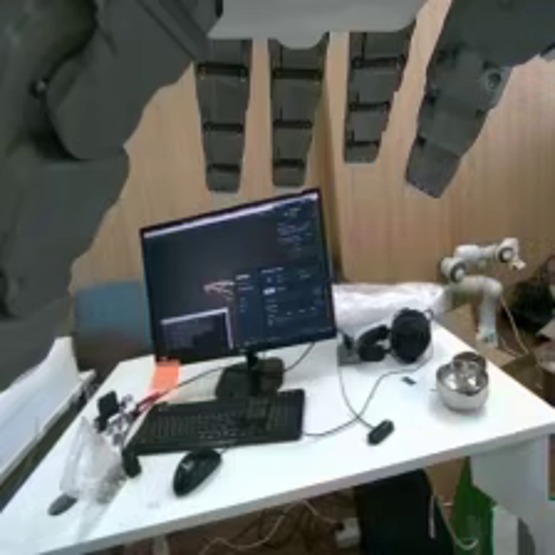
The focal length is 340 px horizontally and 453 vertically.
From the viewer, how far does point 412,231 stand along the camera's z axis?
95.29 inches

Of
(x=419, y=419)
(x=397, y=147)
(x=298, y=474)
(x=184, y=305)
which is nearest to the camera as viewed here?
(x=298, y=474)

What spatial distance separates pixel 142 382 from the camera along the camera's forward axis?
1.170 meters

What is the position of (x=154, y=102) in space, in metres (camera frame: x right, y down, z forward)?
(-0.923, -0.956, 2.470)

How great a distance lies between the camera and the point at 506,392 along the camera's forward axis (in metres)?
0.770

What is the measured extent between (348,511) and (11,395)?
1.301 meters

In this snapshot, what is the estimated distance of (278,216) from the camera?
3.185 ft

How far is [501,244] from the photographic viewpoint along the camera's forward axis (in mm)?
2492

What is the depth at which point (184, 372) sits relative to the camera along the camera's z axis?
3.808 feet

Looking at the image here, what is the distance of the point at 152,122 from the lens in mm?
2487

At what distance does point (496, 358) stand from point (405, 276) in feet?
2.570

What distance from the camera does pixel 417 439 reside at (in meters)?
0.696

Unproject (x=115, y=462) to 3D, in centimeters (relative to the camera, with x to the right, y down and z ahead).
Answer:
(-36.6, 30.9, 74.3)

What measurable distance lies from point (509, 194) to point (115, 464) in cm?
301.0

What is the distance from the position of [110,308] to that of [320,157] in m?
1.742

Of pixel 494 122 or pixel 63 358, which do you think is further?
pixel 494 122

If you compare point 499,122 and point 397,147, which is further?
point 499,122
